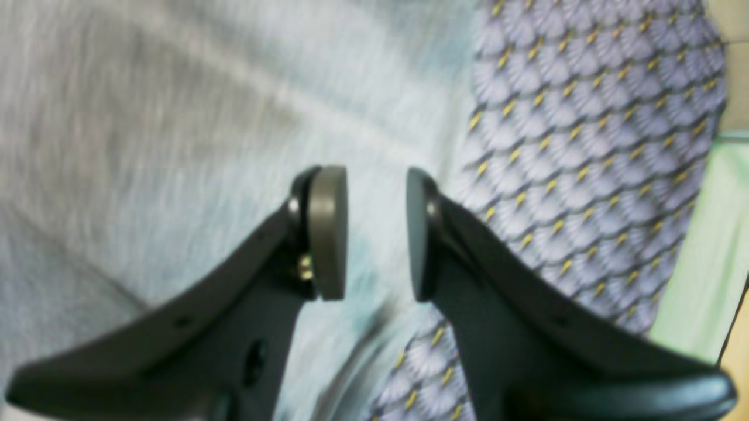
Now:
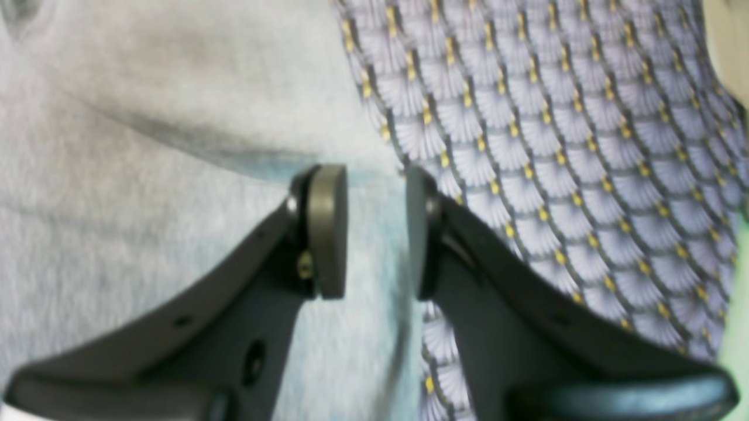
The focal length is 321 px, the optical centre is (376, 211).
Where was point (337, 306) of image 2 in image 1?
[378, 152]
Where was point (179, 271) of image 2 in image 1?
[219, 83]
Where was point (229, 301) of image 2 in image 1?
on the gripper
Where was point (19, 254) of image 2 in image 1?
[23, 25]
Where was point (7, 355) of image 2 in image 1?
[10, 149]
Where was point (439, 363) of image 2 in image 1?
hidden
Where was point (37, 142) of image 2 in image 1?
out of view
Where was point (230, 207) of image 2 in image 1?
[276, 22]
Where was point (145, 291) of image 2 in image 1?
[180, 99]
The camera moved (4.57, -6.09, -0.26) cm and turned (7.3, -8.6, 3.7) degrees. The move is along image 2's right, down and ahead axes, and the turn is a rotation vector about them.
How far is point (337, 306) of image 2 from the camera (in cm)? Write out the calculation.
In image 1: (378, 152)
Lens distortion: small
Corrected for the turn = (378, 152) rotated by (-7.3, 8.6, -3.7) degrees = (424, 192)
Shift in y = 192 − 306 = -114 px
Pixels from centre = 192 − 211 = -19 px
Depth = (focal length × move down − pixels from centre × move ahead) ÷ shift = (321 × (-6.09) − (-19) × (-0.26)) ÷ (-114) = (-1954.89 − 4.94) ÷ (-114) = -1959.83 ÷ (-114) = 17.2 cm
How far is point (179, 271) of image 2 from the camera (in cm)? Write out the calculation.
In image 1: (219, 83)
Lens distortion: small
Corrected for the turn = (219, 83) rotated by (-7.3, 8.6, -3.7) degrees = (274, 142)
Shift in y = 142 − 271 = -129 px
Pixels from centre = 142 − 211 = -69 px
Depth = (focal length × move down − pixels from centre × move ahead) ÷ shift = (321 × (-6.09) − (-69) × (-0.26)) ÷ (-129) = (-1954.89 − 17.94) ÷ (-129) = -1972.83 ÷ (-129) = 15.3 cm
